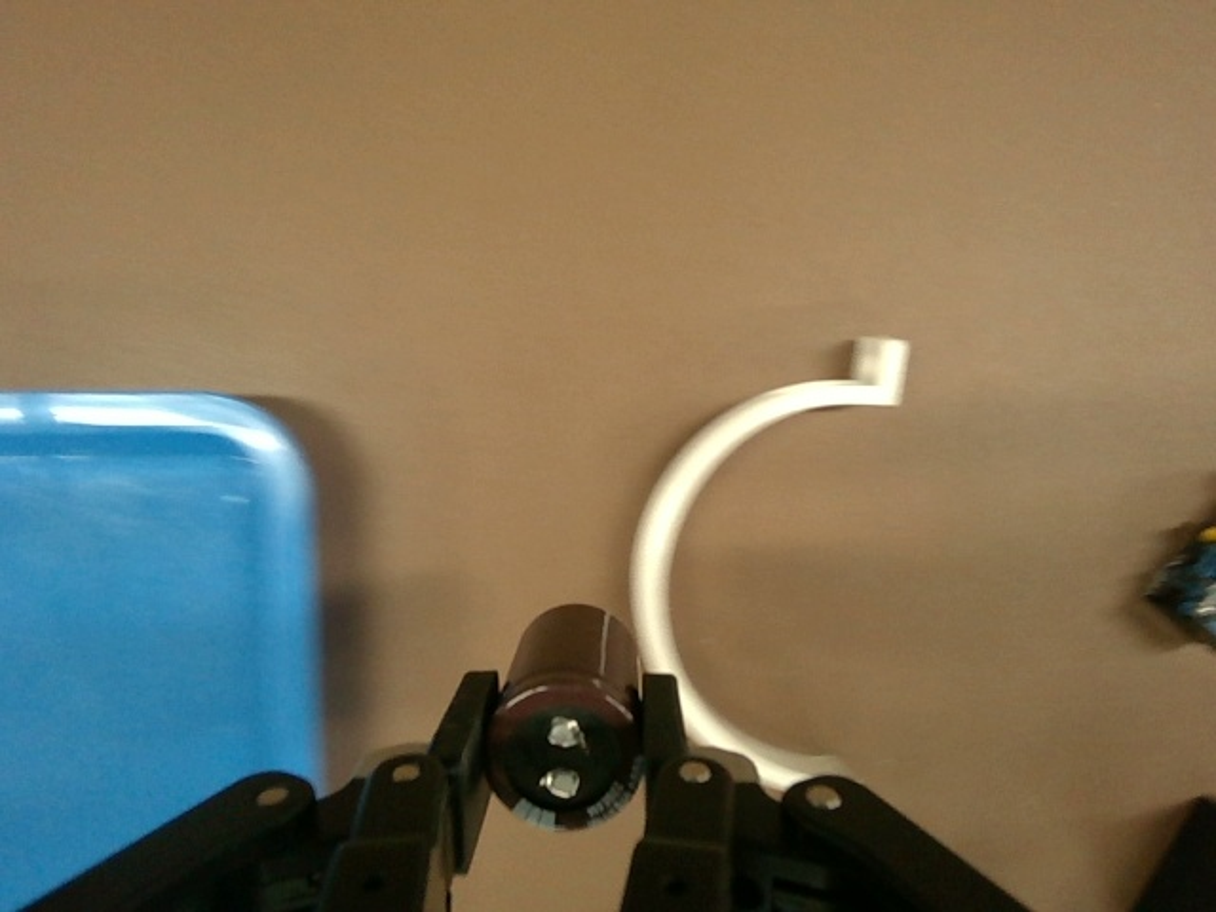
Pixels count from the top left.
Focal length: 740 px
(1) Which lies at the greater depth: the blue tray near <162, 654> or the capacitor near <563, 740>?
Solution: The blue tray.
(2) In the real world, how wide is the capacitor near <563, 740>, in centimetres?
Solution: 2.8cm.
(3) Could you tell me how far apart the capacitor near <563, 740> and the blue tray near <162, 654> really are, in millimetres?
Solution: 225mm.
